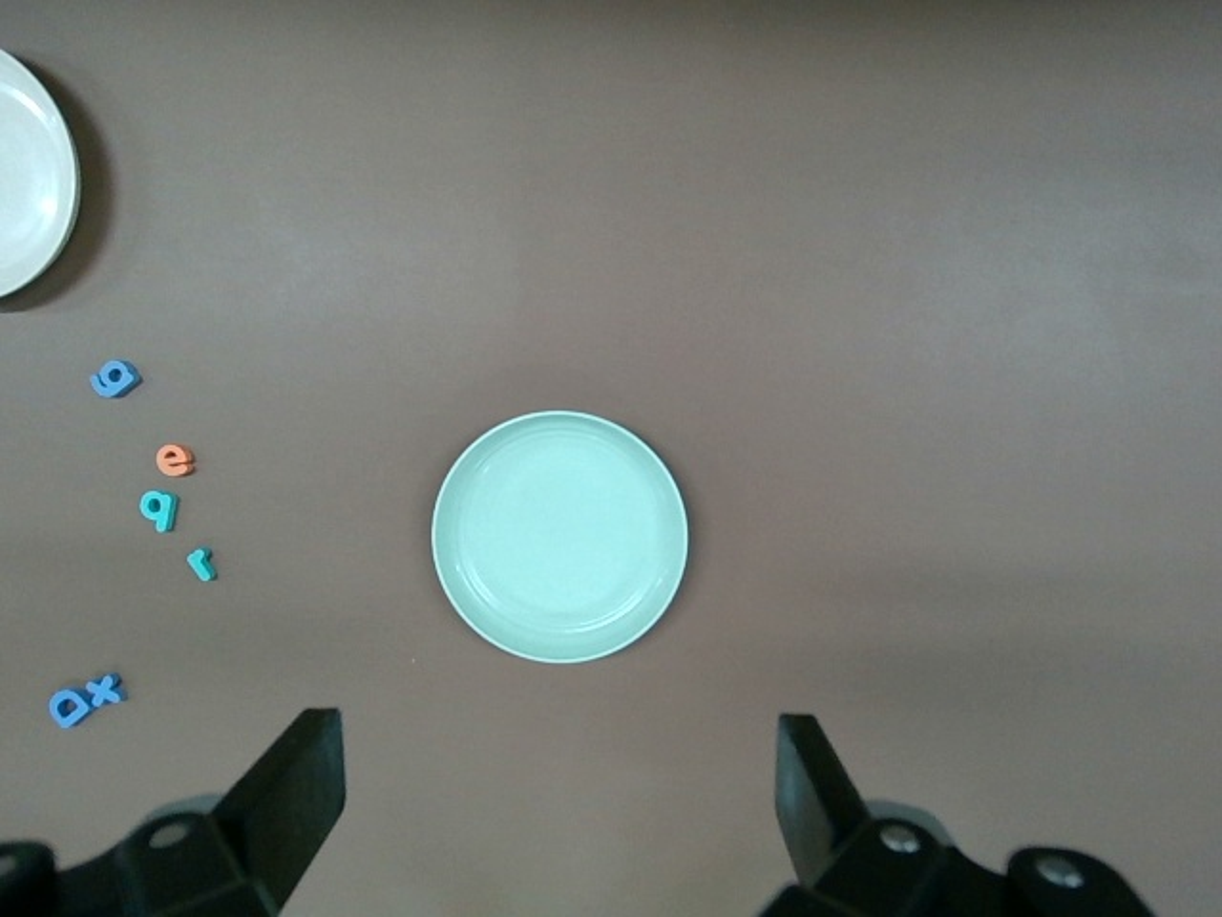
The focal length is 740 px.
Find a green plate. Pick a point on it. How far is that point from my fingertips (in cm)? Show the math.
Where the fingertips would meet: at (567, 730), depth ≈ 16.4 cm
Green plate: at (558, 516), depth ≈ 59.2 cm
Ahead = object depth − fingertip depth = 59.2 − 16.4 = 42.8 cm
Right of the fingertips ≈ -3.5 cm
Down from the fingertips ≈ -1.6 cm
Distance = √(ahead² + right² + down²) = √(42.8² + (-3.5)² + (-1.6)²) = 43.0 cm
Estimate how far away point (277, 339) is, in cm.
58.9
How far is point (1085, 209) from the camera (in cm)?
55.6
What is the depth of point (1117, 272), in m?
0.560
